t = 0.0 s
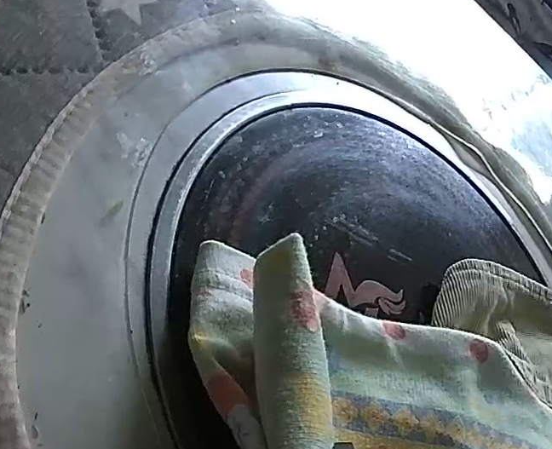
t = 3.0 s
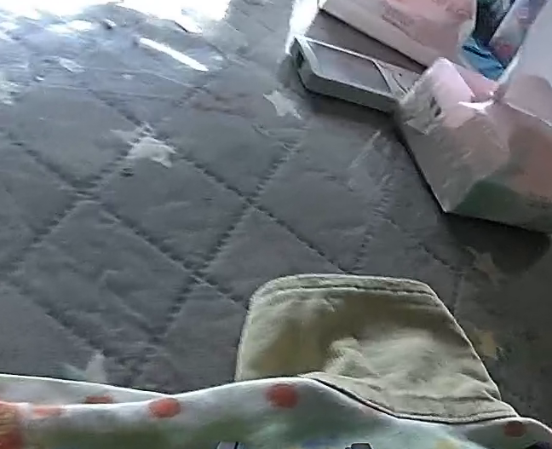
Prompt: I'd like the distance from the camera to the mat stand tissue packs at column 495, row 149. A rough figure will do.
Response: ~33 cm

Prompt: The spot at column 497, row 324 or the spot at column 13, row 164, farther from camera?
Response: the spot at column 497, row 324

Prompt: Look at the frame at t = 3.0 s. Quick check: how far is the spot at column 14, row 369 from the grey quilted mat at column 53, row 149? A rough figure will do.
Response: ~10 cm

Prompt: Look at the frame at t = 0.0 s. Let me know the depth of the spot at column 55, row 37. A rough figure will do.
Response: ~20 cm

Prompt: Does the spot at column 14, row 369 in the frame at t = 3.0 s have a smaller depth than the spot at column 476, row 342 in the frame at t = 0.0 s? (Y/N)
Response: Y

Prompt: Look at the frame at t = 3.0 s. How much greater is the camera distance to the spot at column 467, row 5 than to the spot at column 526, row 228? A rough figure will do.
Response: ~8 cm

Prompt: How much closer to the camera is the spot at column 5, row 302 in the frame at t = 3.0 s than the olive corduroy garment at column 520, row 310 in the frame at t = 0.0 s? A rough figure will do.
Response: 8 cm

